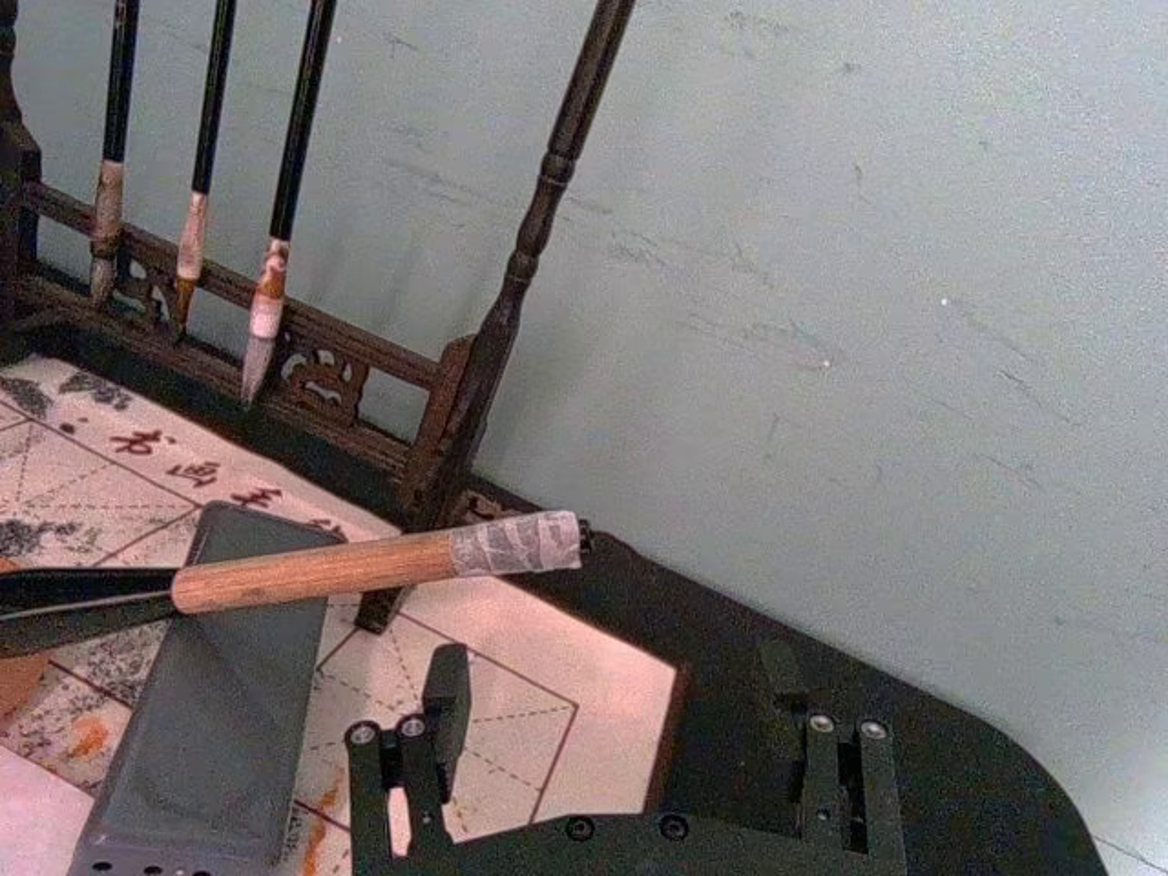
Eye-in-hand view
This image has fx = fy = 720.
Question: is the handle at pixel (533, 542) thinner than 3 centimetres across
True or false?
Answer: True

